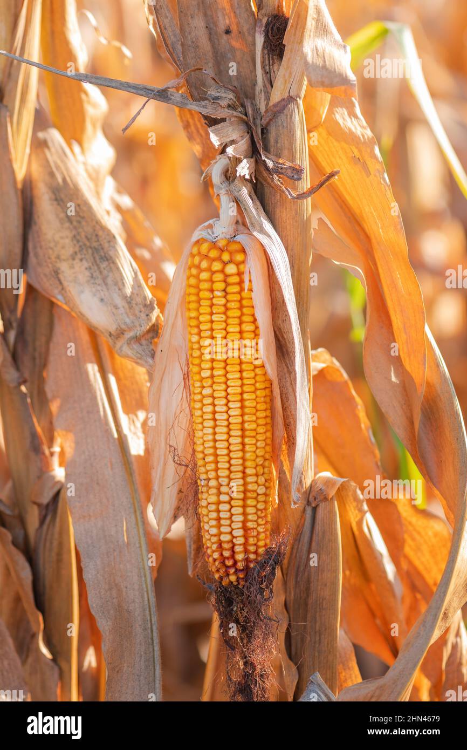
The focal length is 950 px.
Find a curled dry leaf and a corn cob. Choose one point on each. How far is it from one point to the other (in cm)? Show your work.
Curled dry leaf: pixel (107, 505), depth: about 57.1 cm
Corn cob: pixel (228, 413), depth: about 49.2 cm
Gap in the image plane: about 9.4 cm
Depth gap = 57.1 - 49.2 = 7.9 cm
Straight-line distance = sqrt(gap in the image plane^2 + depth gap^2) = sqrt(9.4^2 + 7.9^2) = 12.3 cm
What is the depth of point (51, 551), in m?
0.600
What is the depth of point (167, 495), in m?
0.538
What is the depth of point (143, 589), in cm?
56.3
